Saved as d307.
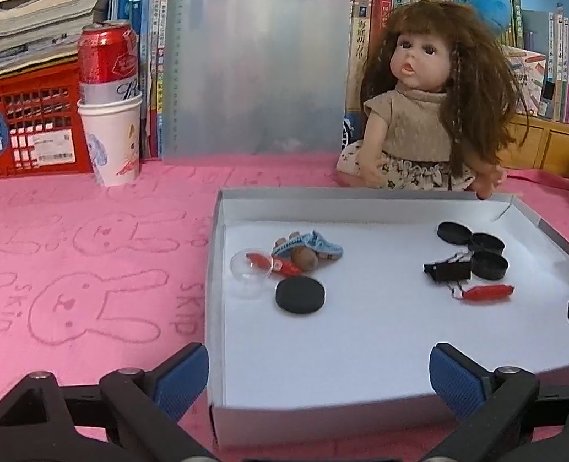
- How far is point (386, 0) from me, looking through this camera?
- 44.2 cm
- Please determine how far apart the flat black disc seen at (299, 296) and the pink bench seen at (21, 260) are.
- 24.5 cm
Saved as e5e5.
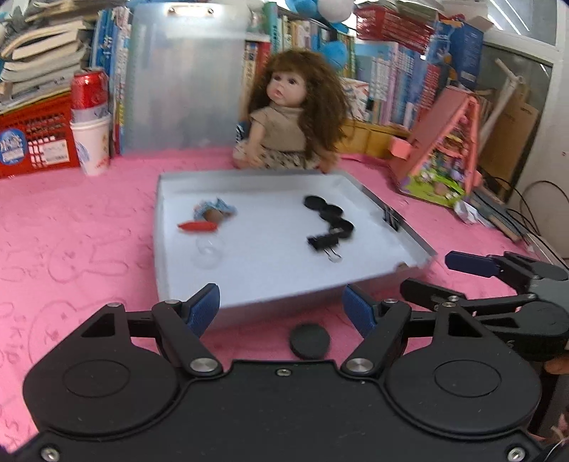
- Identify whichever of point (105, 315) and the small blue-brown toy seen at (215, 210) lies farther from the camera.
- the small blue-brown toy seen at (215, 210)
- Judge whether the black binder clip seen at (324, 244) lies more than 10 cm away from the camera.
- yes
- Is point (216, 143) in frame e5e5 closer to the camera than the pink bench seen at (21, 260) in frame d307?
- no
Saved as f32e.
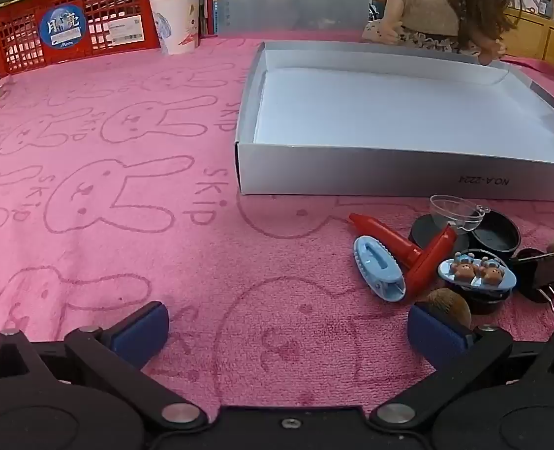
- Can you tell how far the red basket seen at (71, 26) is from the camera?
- 48.1 cm
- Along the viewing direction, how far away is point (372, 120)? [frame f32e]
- 28.8 cm
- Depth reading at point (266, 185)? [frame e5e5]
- 39.9 cm
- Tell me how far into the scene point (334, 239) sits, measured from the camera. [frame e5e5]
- 31.0 cm
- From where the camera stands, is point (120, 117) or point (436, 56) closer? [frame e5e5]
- point (120, 117)
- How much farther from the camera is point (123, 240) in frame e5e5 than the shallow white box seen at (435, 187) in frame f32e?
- 5.5 cm
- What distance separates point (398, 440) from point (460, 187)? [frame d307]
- 33.2 cm
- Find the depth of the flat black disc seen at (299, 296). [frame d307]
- 27.2 cm
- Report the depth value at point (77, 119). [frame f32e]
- 31.9 cm
